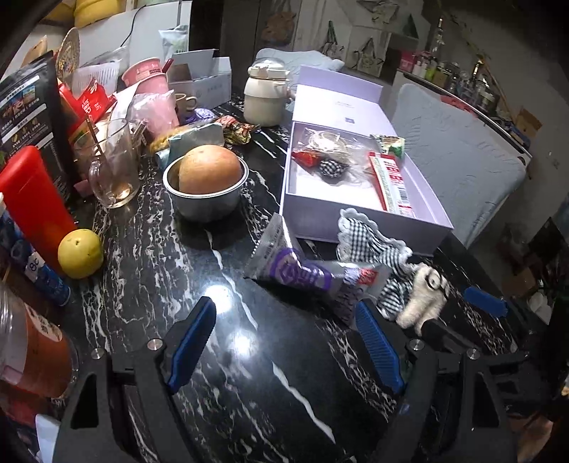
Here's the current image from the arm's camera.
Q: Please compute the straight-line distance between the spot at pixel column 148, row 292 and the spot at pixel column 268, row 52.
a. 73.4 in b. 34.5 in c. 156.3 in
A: b
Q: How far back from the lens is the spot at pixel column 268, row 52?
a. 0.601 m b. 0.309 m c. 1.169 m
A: a
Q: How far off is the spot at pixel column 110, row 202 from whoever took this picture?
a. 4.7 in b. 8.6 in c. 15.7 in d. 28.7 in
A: b
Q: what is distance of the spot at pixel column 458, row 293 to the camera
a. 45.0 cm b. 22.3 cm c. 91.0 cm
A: b
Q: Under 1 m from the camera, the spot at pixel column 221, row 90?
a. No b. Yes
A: b
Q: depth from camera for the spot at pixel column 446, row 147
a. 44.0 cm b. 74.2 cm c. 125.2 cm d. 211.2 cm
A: a
